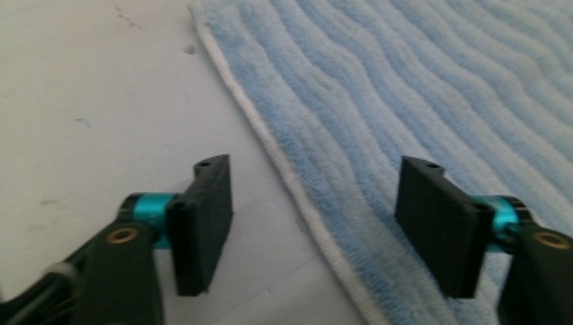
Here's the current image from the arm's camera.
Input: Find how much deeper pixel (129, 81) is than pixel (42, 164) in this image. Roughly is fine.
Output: About 24mm further away.
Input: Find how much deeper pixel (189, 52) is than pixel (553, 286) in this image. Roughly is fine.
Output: About 96mm further away.
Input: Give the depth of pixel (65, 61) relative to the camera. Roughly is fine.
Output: 135mm.
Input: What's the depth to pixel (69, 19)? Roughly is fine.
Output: Around 150mm.
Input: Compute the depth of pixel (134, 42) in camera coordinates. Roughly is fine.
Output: Pixel (134, 42) sits about 146mm away.
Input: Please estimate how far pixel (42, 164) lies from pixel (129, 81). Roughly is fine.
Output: It's about 49mm.
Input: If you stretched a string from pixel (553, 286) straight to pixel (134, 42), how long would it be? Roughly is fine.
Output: Somewhere around 175mm.
